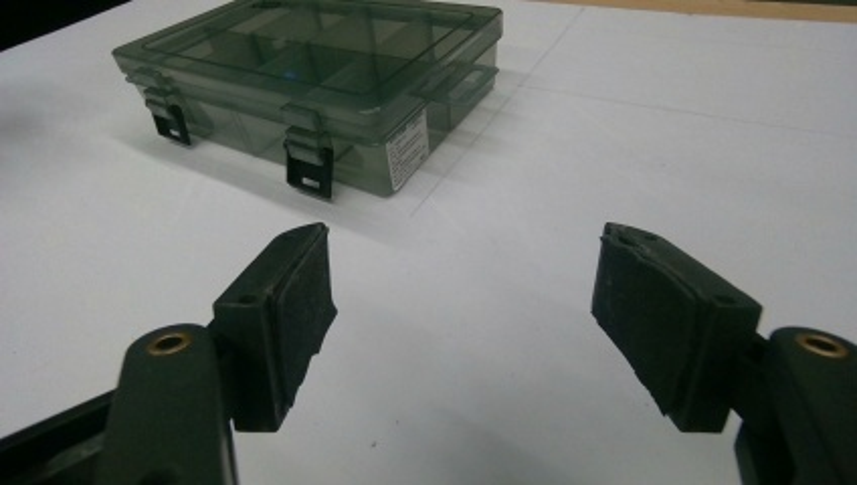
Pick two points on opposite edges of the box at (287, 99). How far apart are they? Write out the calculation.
Real size ≈ 20.2 cm
Edges: (144, 99), (482, 99)
Apparent size = 482 - 144 = 338 px
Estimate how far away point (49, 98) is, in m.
0.344
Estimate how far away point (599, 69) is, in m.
0.289
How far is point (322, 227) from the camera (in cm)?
9.8
